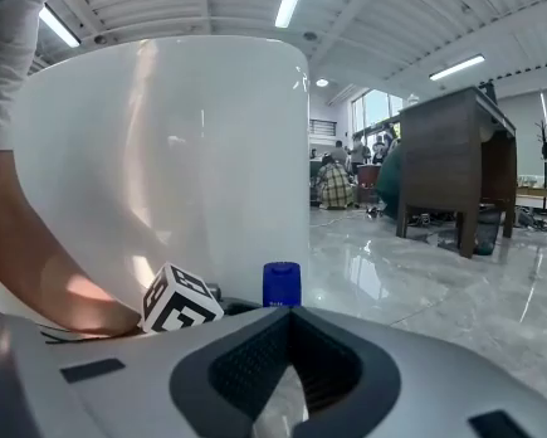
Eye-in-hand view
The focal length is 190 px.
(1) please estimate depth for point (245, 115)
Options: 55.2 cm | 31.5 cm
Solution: 31.5 cm
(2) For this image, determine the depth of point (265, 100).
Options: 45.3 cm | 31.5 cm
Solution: 31.5 cm
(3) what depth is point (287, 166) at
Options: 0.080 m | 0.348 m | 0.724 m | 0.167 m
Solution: 0.348 m
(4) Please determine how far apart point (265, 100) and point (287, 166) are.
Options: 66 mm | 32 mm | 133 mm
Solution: 133 mm
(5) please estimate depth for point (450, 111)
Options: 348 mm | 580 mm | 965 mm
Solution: 580 mm
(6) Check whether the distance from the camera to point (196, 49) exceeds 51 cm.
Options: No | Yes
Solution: No
